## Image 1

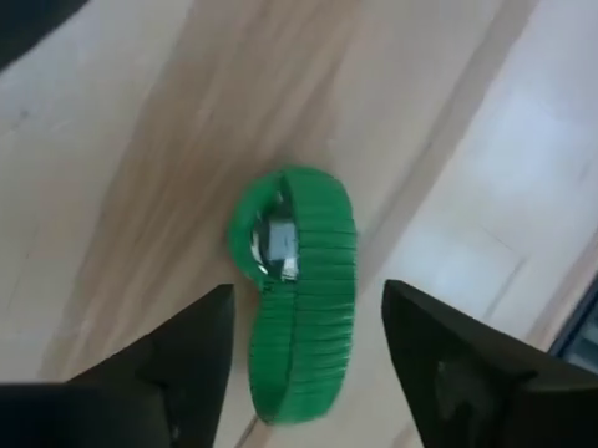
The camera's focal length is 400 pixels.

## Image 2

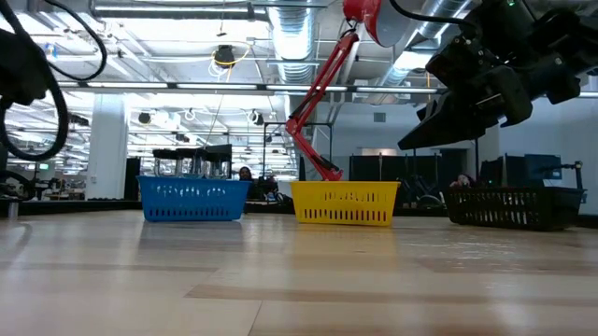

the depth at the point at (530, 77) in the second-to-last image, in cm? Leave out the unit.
16.5

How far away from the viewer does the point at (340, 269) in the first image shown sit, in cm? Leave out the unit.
11.0

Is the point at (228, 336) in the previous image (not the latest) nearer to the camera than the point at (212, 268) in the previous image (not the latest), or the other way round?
point at (228, 336) in the previous image (not the latest)

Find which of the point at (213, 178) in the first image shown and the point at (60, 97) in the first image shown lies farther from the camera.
point at (213, 178) in the first image shown

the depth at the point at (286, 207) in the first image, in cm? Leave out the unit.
11.7

